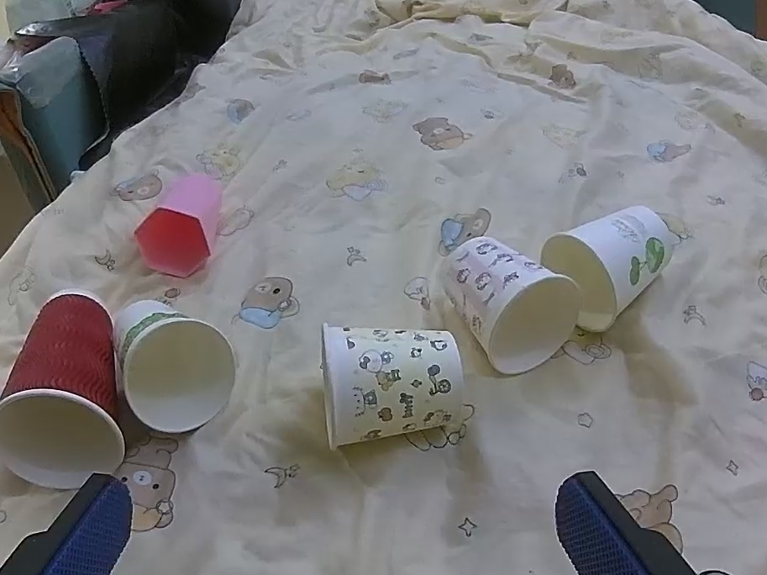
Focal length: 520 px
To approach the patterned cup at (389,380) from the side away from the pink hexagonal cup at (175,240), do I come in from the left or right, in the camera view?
Right
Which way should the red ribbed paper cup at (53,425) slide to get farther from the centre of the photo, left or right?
Left
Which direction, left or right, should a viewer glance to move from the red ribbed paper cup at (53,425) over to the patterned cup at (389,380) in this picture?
Right
